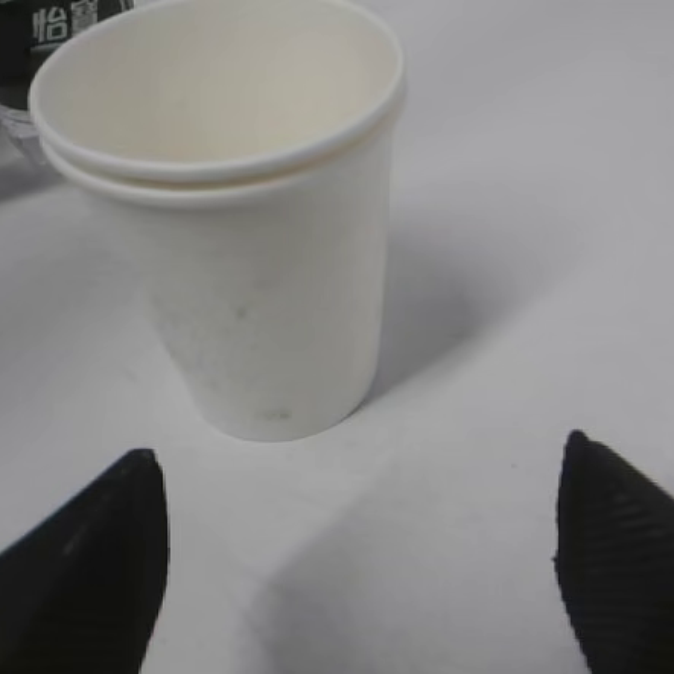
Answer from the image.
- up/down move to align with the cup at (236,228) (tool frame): Up: 3.7 cm.
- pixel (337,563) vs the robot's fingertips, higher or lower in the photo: Lower.
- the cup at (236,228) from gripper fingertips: 5.0 cm.
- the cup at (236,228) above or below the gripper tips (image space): Above.
